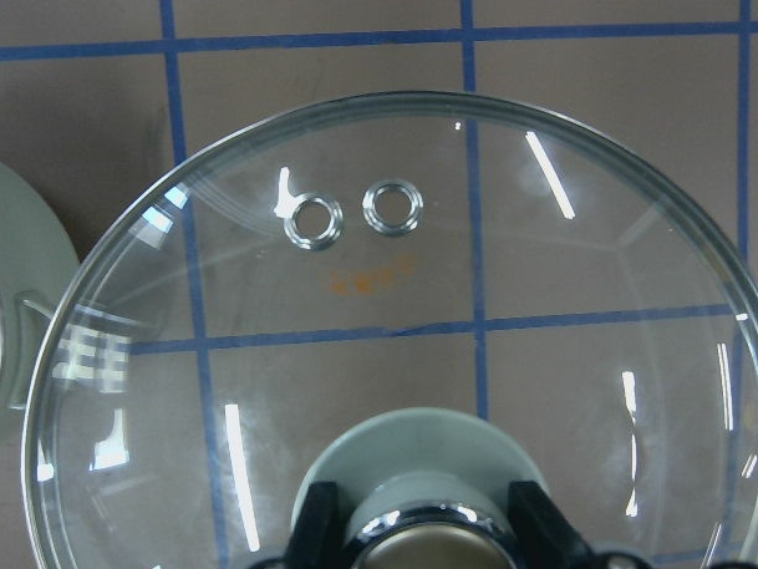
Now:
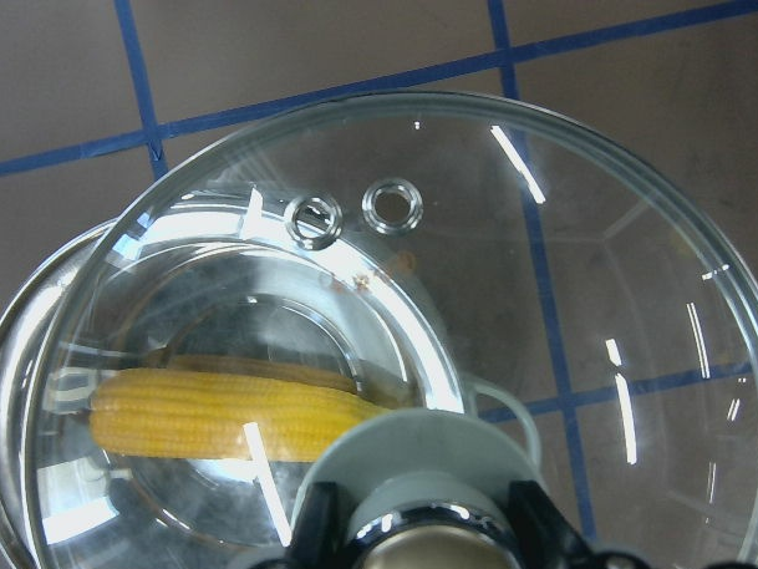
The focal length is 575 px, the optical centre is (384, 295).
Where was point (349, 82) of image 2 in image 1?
[33, 45]
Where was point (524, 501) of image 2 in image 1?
on the gripper
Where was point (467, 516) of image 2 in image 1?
moved
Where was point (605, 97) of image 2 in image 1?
[253, 94]
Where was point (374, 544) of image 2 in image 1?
moved
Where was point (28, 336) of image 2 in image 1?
out of view
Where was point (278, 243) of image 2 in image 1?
out of view
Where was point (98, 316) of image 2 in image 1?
out of view
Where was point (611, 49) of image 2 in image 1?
[261, 54]
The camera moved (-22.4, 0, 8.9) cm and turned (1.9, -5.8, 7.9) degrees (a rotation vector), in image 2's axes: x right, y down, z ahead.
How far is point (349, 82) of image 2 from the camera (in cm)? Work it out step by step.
Same point in image 1: (33, 45)
Lens distortion: small
With the camera's turn undone = (33, 45) rotated by (-1.9, 5.8, -7.9) degrees = (85, 124)
Parallax in x = 85 − 349 = -264 px
Pixels from centre = 85 − 384 = -299 px
Depth = (focal length × move right − pixels from centre × move ahead) ÷ parallax = (575 × (-22.4) − (-299) × 8.9) ÷ (-264) = (-12880 − (-2661.1)) ÷ (-264) = -10218.9 ÷ (-264) = 38.7 cm
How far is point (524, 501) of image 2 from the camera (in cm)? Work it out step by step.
Same point in image 1: it moves with the camera, so can't triangulate
Depth ≈ 14.2 cm
